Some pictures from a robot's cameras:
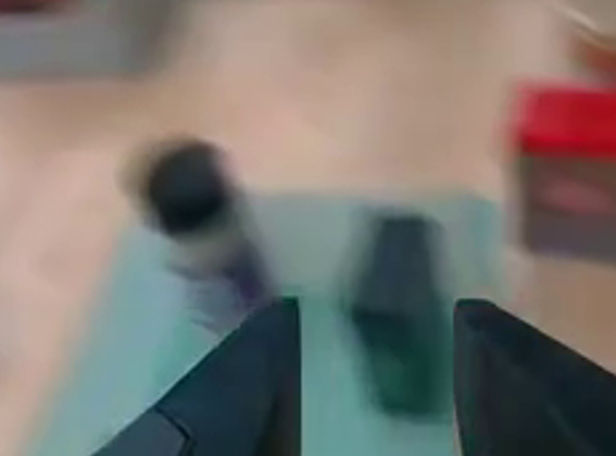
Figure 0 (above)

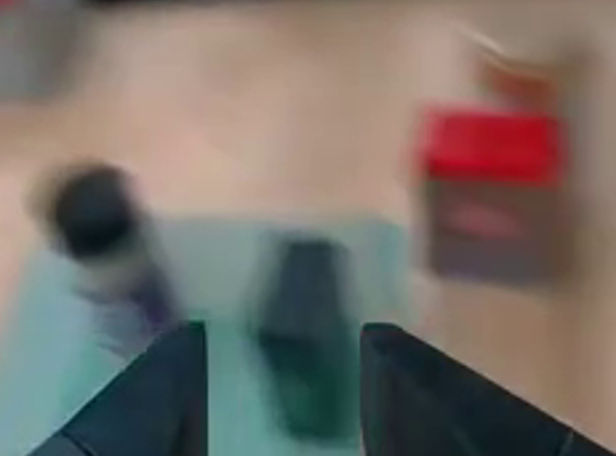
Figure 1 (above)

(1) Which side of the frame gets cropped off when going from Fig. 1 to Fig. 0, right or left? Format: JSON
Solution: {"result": "right"}
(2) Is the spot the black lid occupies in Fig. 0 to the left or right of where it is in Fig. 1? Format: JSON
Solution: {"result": "right"}
